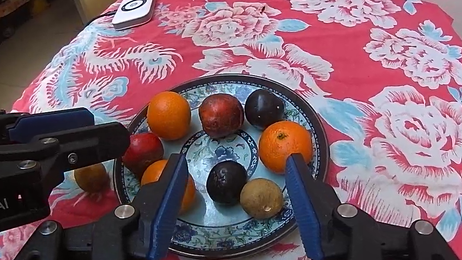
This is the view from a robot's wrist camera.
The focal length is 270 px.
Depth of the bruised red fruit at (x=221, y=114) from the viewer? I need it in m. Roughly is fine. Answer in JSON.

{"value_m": 0.18}

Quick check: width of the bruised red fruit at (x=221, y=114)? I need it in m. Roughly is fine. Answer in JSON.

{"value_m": 0.03}

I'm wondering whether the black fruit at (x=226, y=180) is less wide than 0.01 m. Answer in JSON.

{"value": false}

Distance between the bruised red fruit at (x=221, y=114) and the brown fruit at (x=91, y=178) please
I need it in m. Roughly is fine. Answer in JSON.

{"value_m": 0.11}

